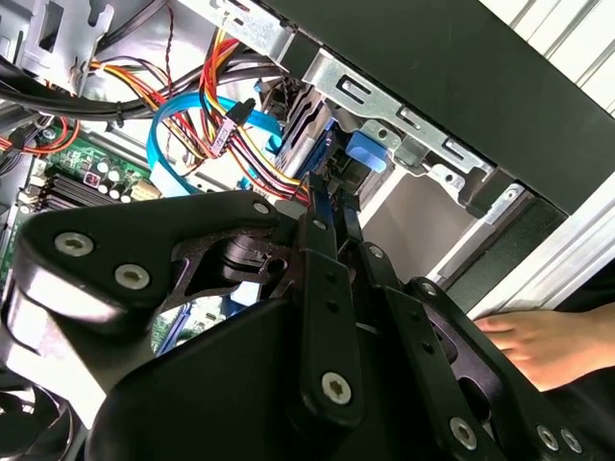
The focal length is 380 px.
Of the two, pixel (56, 133) and pixel (84, 234), which is closest to the camera?

pixel (84, 234)

From this vantage point, how far off is pixel (434, 168) (millimeters)? Digits only.

160

How far off is pixel (274, 242) from whoever took this picture (millimeters)? Digits only.

110

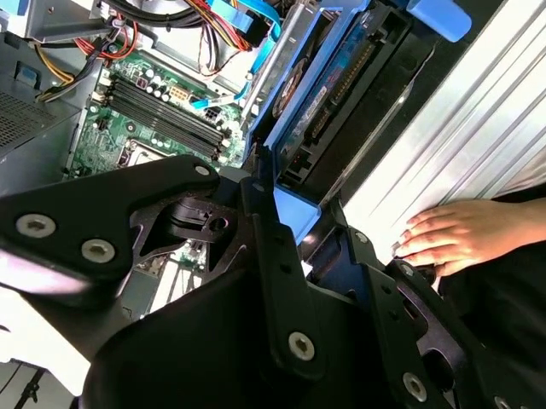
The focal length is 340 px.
Of the two, pixel (153, 342) and pixel (164, 24), which is closest to the camera?

pixel (153, 342)

From this vantage point, how far off is pixel (176, 108) (millimeters)? Digits only.

380

How far off is pixel (266, 223) from whoever took this picture (millimeters)? Digits only.

96

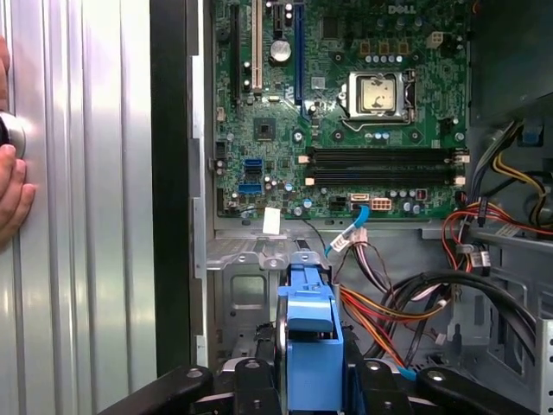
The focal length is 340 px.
From this vantage point, how far off is pixel (359, 94) (millimeters)? Digits only.

328

How far off is pixel (194, 328) from whoever took this picture (millimeters)? Digits only.

187

